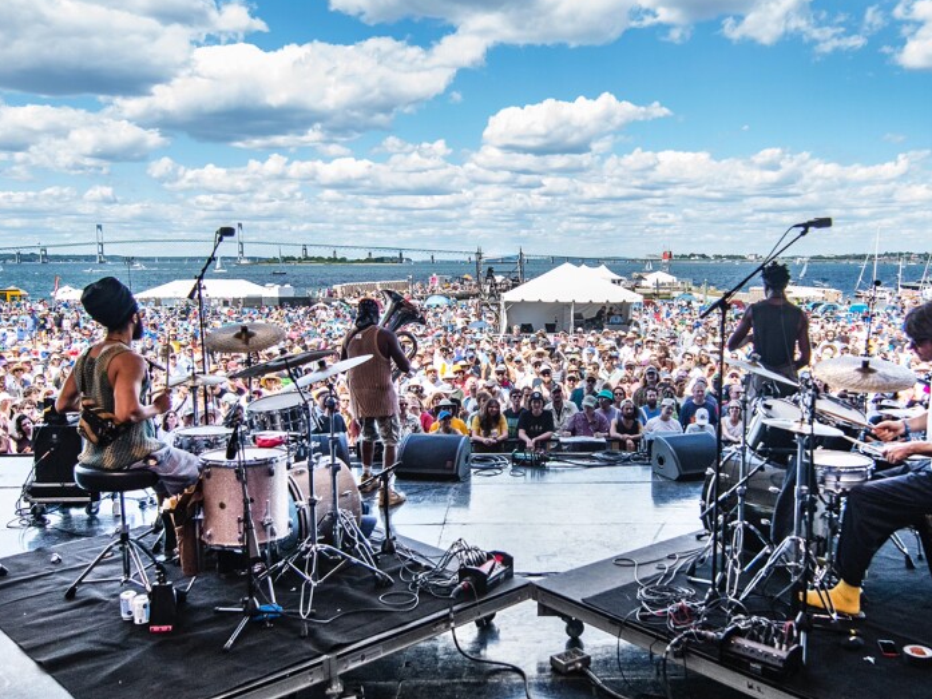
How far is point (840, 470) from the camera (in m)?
3.197
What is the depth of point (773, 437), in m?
3.844
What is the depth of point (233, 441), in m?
3.236
